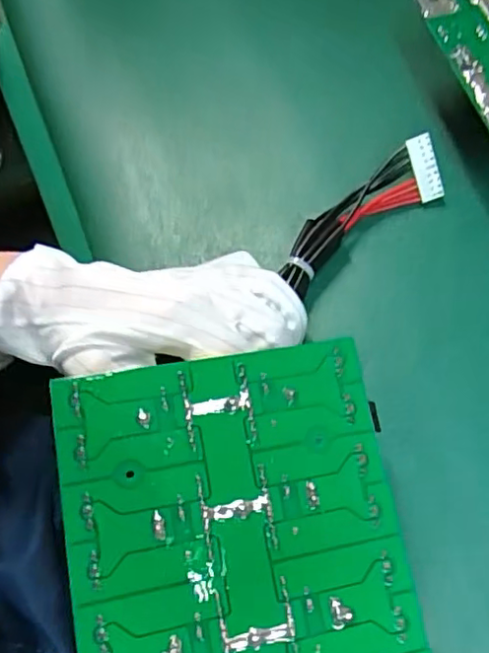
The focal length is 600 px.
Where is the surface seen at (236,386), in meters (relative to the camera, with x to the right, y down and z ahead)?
(-0.002, 0.028, 0.263)

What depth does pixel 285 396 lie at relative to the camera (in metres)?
0.26

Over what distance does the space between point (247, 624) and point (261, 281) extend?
168 millimetres

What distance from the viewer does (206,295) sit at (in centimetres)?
30.2

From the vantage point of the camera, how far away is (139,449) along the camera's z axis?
0.825 ft

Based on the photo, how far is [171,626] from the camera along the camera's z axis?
221 mm

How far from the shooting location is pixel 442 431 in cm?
30.2

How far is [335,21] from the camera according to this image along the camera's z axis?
2.077ft

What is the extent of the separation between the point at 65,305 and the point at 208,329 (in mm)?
67

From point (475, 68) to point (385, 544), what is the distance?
9.93 inches

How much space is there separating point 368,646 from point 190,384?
0.13m

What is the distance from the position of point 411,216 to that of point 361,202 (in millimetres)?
32

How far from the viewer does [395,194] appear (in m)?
0.36

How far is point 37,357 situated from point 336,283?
0.529ft

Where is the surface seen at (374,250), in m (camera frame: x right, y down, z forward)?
(0.079, -0.043, 0.356)

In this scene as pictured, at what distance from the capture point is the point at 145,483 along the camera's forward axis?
246 mm

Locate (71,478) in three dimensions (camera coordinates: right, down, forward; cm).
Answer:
(-6.6, 6.2, 24.5)

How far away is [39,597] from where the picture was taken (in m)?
0.38
